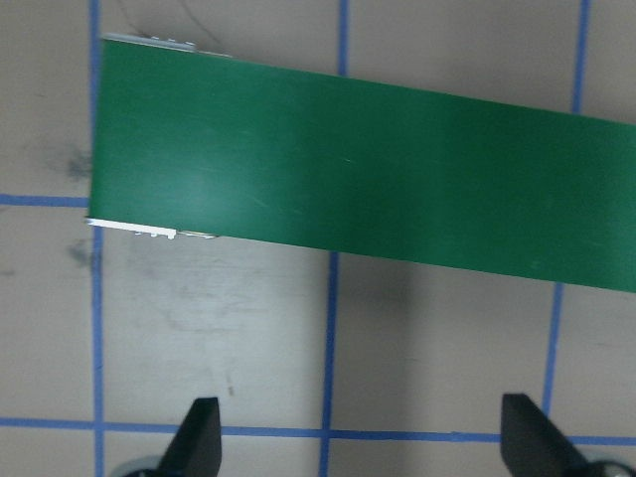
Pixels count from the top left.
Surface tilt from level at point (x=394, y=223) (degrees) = 3
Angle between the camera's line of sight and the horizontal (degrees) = 84
